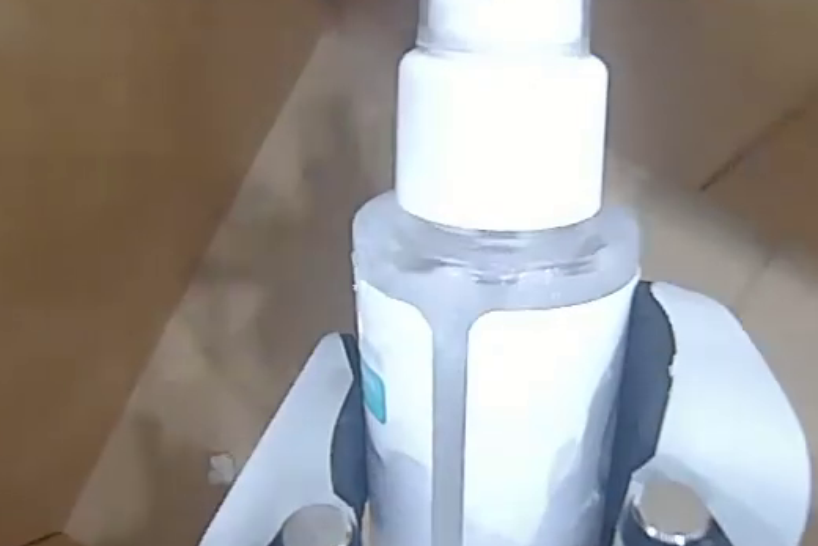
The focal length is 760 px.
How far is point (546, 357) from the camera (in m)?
0.098
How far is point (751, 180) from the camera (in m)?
0.223
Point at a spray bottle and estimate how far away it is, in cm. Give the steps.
Position in the image: (497, 268)
Edge pixels: (354, 264), (637, 264)
Size in pixels = 637 - 354 = 283 px
Actual size: about 3.8 cm
Distance from the camera = focal length * actual size / size in pixels = 760 * 3.8 / 283 = 10.2 cm
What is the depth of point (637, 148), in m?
0.247
